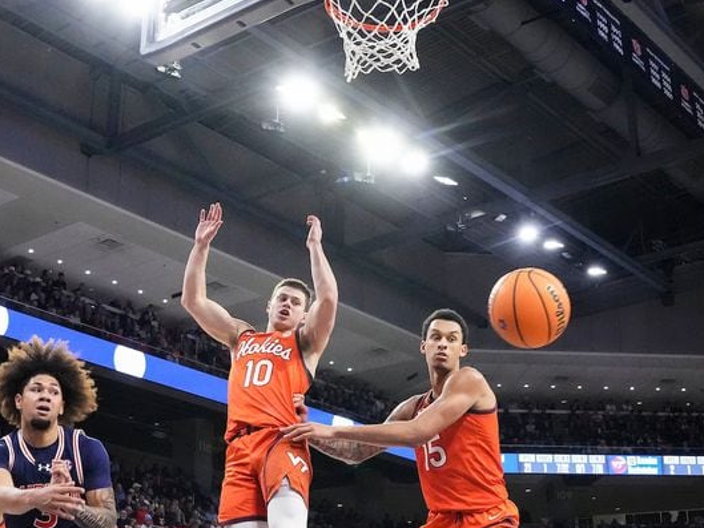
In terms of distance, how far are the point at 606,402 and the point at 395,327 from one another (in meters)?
9.95

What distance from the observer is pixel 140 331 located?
2389 centimetres

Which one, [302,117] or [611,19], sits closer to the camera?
[611,19]

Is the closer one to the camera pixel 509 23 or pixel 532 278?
pixel 532 278

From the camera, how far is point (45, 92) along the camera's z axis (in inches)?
767

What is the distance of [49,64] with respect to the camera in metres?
19.8

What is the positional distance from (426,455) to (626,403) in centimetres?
2987

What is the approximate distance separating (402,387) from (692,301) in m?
8.39

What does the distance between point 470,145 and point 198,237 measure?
14510 mm

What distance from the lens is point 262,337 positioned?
5.35 m

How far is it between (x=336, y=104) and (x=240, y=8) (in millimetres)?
10261

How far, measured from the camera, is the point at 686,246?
81.7ft

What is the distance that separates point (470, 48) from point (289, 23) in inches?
138

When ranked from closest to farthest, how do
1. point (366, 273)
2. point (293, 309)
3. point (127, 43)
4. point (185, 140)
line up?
point (293, 309) → point (127, 43) → point (185, 140) → point (366, 273)

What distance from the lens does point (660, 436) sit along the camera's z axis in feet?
104

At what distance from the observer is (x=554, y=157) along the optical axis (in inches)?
922

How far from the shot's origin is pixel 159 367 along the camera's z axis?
2247cm

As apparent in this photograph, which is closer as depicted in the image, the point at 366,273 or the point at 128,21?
the point at 128,21

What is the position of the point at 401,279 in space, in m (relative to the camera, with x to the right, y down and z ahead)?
(1.24, 0.42, 27.13)

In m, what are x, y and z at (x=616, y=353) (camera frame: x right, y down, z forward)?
(7.20, 2.45, 29.06)

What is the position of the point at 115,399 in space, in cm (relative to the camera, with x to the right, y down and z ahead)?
(-574, 329, 2553)

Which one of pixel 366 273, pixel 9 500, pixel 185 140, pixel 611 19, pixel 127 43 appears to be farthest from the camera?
pixel 366 273

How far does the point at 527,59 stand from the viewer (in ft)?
58.9
